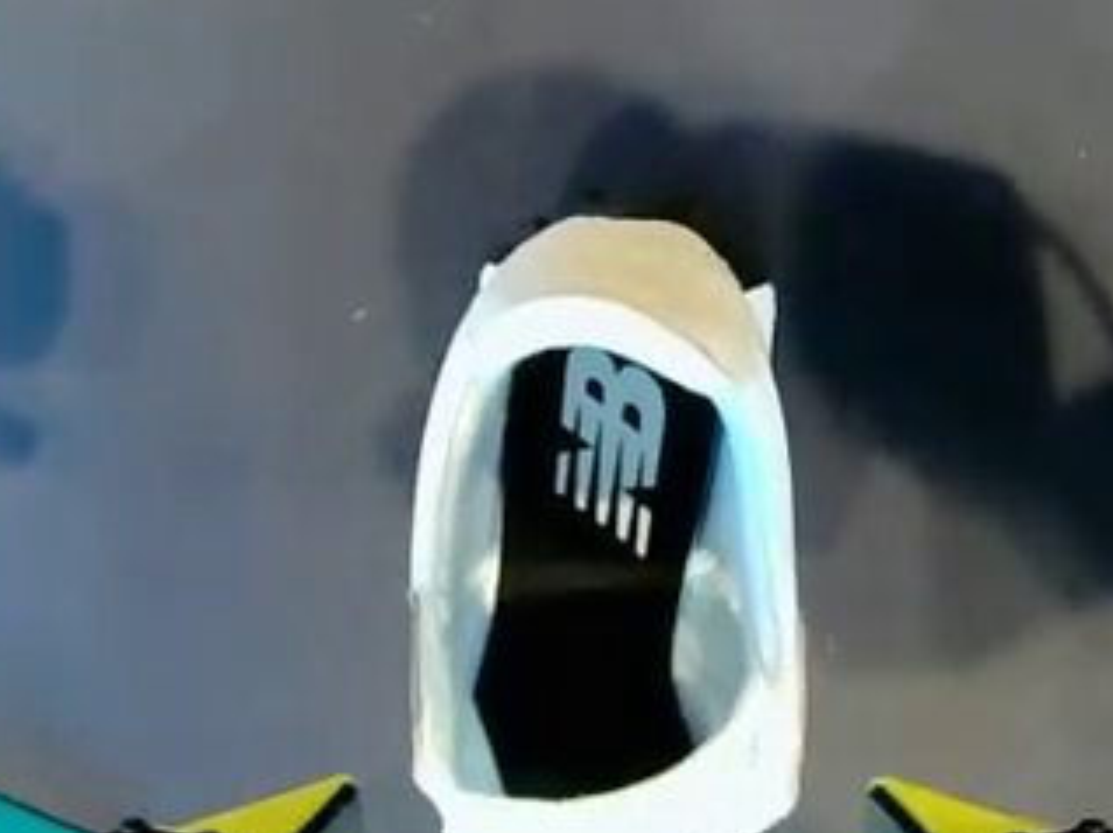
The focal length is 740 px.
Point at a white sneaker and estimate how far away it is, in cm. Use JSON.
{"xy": [603, 491], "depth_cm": 20.8}
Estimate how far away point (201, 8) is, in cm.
20.8
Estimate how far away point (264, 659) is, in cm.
28.0
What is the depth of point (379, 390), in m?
0.247
